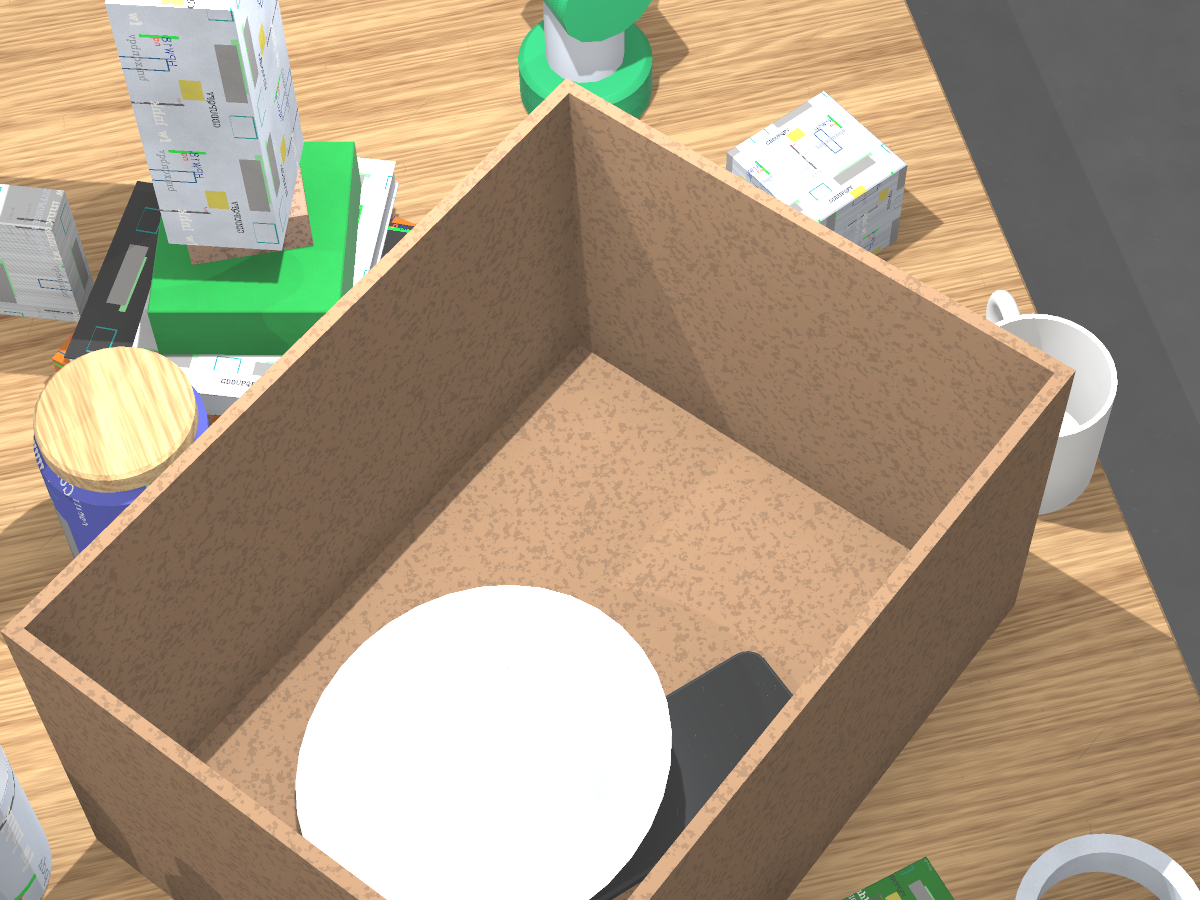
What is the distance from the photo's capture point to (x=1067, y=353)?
1.33 meters

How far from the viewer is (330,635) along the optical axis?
4.249 feet

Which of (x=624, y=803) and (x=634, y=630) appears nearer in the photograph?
(x=624, y=803)

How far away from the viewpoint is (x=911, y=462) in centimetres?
125.4

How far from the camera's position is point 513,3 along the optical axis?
1549 millimetres

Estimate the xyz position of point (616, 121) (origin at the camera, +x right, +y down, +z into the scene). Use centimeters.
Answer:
(0.8, -16.4, 120.6)

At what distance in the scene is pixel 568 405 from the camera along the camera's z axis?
1374 millimetres

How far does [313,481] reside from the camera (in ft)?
3.97

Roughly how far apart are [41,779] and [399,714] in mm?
189

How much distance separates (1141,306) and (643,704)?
1436 mm

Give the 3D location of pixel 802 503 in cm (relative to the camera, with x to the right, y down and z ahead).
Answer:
(11.2, 3.0, 133.6)

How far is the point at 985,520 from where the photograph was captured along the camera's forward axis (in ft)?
3.70

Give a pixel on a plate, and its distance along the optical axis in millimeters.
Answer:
(487,751), 1237 millimeters

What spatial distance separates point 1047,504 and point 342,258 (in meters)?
0.41

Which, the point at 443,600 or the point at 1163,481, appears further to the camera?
the point at 1163,481

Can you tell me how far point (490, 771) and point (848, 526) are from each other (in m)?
0.25

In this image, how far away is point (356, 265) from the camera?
1362mm

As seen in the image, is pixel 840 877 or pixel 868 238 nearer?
pixel 840 877
